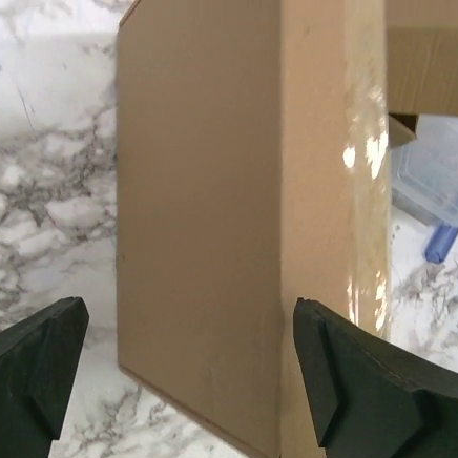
**Question:** How much more must the gripper move forward for its fingers to be level with the box near (253, 125) in cm? Return JSON.
**Answer:** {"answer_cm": 6.9}

**Question:** Horizontal alignment with the box near (253, 125) requires moving which way, left or right? Return JSON.
**Answer:** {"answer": "right"}

